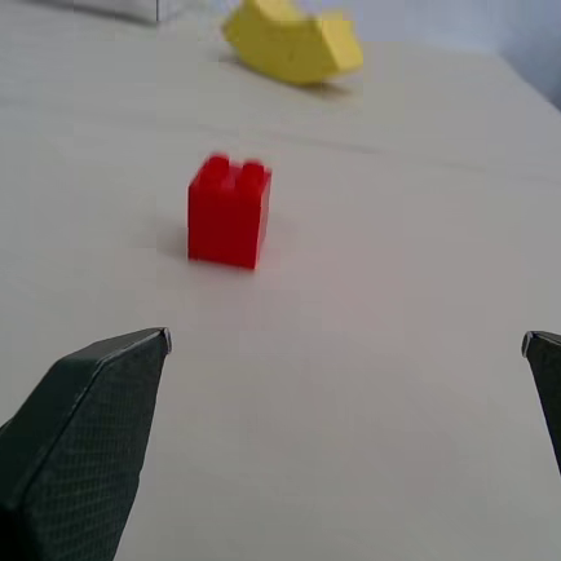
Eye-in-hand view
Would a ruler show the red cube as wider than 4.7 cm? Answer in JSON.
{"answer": false}
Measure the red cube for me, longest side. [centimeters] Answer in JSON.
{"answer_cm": 4.8}
